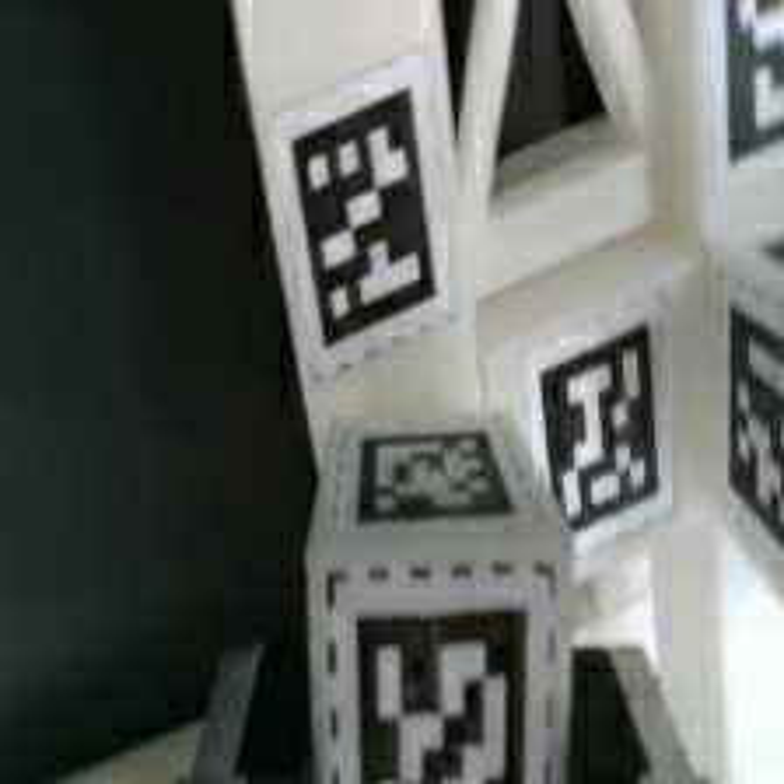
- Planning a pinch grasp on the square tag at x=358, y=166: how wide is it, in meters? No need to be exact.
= 0.03
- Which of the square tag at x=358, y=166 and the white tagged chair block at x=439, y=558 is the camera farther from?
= square tag
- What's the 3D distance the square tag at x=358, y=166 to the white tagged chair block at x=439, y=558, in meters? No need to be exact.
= 0.04
